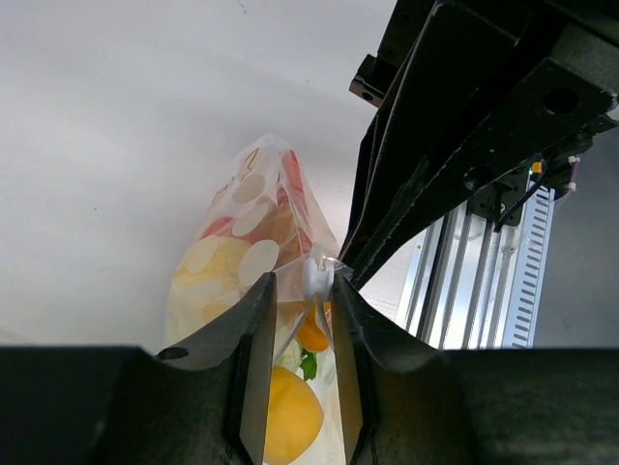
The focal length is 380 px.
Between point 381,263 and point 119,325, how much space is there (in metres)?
0.32

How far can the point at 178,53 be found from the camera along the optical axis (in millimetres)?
450

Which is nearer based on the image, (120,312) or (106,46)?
(120,312)

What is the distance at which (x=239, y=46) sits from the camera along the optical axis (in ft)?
1.53

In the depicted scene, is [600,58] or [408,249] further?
[408,249]

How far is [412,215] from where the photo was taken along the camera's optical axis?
13.9cm

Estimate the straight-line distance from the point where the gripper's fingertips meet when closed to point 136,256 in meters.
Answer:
0.30

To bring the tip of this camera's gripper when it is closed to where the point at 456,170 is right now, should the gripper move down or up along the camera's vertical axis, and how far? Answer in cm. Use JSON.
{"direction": "up", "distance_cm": 4.1}

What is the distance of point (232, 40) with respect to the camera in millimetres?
466

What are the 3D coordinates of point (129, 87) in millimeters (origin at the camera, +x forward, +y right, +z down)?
(430, -209, -171)

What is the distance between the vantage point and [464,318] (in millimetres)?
442

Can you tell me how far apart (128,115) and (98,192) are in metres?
0.09

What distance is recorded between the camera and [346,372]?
9.6cm

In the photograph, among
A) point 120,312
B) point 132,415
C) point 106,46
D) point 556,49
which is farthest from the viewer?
point 106,46

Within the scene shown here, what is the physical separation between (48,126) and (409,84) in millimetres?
436

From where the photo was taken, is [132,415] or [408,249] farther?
[408,249]

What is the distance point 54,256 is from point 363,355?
15.99 inches

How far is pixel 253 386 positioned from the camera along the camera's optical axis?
8.2cm

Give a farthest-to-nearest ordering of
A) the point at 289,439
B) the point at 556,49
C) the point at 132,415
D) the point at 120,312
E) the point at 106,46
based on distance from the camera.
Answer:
the point at 106,46 → the point at 120,312 → the point at 289,439 → the point at 556,49 → the point at 132,415

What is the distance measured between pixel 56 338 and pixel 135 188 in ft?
0.55

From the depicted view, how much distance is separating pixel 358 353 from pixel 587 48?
8.9 centimetres

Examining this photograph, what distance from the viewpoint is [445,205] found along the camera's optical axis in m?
0.13

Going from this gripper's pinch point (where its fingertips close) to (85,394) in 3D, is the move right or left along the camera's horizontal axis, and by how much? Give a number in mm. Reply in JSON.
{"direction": "left", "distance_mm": 18}

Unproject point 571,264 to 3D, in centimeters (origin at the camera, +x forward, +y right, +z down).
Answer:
(48.3, 33.7, 3.7)

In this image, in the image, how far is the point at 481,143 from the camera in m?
0.12

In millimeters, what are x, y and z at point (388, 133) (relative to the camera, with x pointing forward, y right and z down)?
(125, 26, -34)

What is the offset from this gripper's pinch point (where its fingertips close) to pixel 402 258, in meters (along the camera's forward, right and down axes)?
(0.299, 0.111, 0.007)
